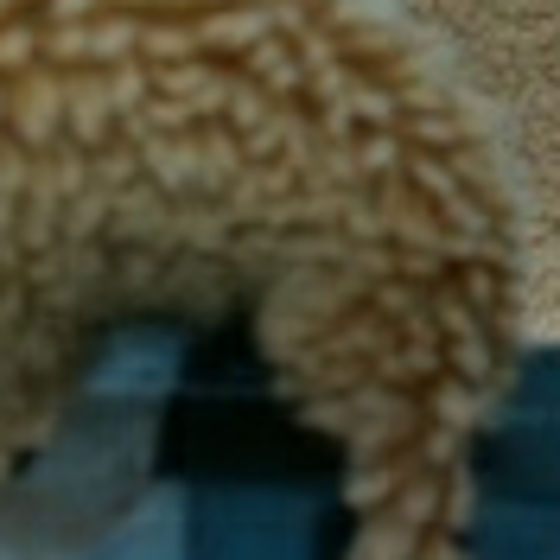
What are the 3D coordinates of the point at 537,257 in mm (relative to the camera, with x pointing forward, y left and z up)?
(122, -33, 3)

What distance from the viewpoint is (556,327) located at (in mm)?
128

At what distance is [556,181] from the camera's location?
0.118 m

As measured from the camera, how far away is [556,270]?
4.89 inches

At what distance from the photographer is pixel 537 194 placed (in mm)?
118

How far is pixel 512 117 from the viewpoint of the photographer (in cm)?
11.3

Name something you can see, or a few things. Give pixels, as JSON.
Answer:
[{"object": "orange-brown looped terry cloth towel", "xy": [219, 181]}]

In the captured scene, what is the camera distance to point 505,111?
0.112 meters

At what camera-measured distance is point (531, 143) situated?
0.115 metres

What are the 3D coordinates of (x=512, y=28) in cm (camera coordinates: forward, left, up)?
(10.9, -2.7, 2.9)

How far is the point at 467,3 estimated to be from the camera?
107 millimetres
